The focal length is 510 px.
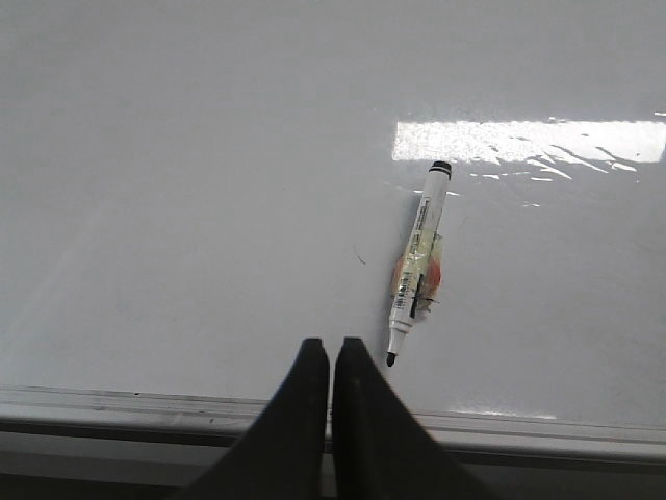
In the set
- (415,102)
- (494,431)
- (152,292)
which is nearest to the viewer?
(494,431)

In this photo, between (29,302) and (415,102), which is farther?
(415,102)

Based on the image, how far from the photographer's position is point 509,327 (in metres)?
0.331

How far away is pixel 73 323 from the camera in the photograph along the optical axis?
326 millimetres

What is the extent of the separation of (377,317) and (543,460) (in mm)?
127

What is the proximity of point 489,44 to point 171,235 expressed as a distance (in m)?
0.292

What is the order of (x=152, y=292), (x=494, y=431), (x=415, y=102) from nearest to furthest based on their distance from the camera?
(x=494, y=431), (x=152, y=292), (x=415, y=102)

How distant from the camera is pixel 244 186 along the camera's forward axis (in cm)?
36.5

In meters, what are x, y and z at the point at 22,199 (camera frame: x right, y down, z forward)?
(-0.216, -0.021, 0.359)

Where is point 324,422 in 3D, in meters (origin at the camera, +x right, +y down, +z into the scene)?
(-0.001, 0.030, 0.079)

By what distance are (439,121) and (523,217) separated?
9.5 cm

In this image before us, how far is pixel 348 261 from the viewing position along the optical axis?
0.345 metres

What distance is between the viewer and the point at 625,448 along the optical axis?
30.6 cm

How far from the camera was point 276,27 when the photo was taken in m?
0.425

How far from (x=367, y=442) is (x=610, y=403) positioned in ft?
0.993

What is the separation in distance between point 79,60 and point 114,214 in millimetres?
141

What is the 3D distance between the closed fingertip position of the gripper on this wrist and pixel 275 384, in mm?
210

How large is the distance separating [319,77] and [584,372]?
10.99 inches

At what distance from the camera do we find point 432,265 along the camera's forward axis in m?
0.327

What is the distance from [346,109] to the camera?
1.287 ft

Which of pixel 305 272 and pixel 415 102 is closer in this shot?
pixel 305 272

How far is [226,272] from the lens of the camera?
0.340 meters

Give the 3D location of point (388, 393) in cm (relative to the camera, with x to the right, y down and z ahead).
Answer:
(0.9, 2.8, 8.7)

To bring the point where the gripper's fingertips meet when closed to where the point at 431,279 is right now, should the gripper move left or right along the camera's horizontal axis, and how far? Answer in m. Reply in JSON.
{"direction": "right", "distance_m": 0.062}

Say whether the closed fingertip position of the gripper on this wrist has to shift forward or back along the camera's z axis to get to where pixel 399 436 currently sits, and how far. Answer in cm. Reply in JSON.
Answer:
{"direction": "back", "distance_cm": 4.0}

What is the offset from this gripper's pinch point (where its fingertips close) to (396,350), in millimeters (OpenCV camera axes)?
(39, 41, 199)

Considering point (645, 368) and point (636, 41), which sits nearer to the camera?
point (645, 368)
